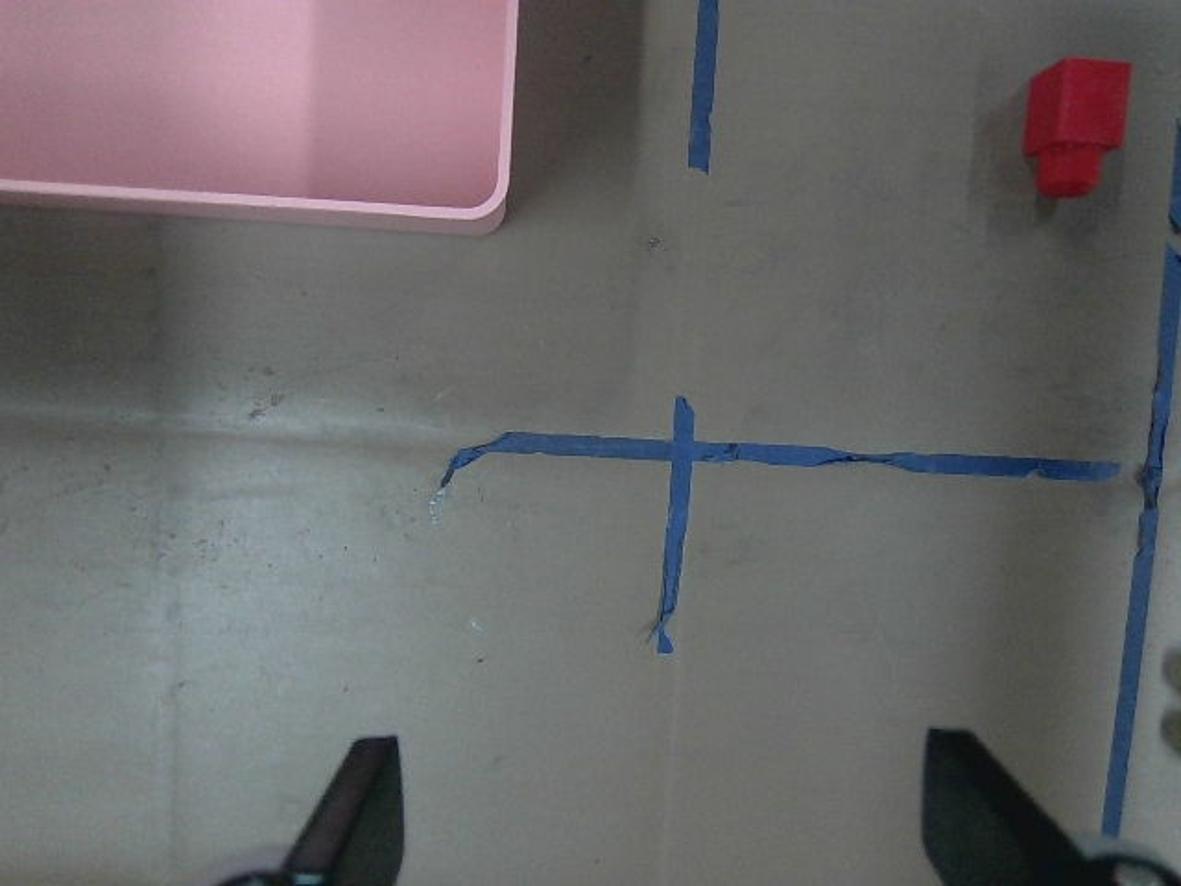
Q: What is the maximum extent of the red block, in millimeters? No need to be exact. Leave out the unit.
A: 59
